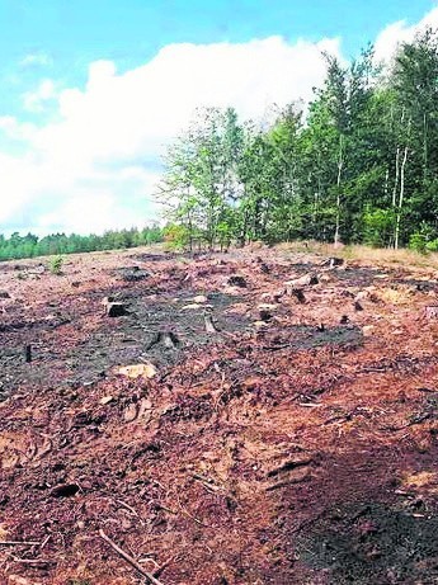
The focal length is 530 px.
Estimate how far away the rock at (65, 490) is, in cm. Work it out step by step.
Opposite edges: (50, 492), (80, 489)
Physical span ≈ 24.2 cm
Apparent span = √((80 − 50)² + (492 − 489)²) = 30 px
Depth = focal length × physical span ÷ apparent span = 530 × 24.2 ÷ 30 = 427.5 cm
